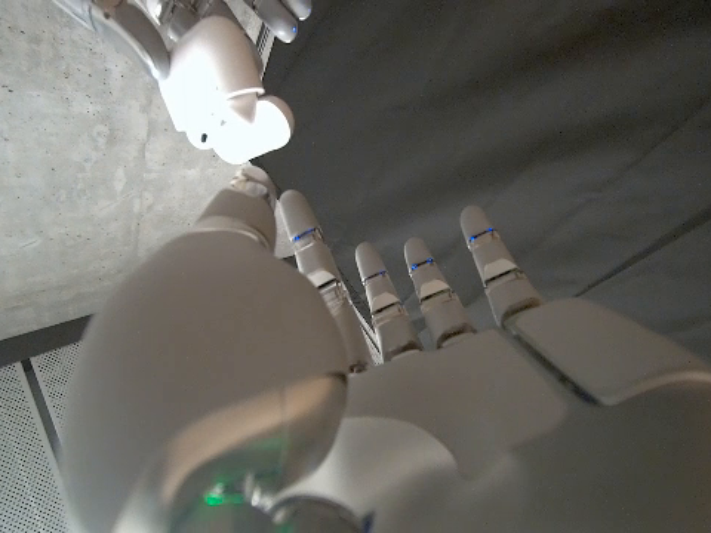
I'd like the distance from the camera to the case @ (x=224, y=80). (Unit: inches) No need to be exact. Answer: The depth is 6 inches.
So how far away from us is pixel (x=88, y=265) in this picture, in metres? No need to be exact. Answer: I'd estimate 1.01 metres.
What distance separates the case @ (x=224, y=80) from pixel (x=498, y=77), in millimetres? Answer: Best guess: 432 millimetres.
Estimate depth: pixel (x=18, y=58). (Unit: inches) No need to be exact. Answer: 23 inches from the camera.
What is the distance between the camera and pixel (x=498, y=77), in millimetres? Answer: Depth: 452 millimetres.
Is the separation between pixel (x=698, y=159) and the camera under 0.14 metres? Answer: no
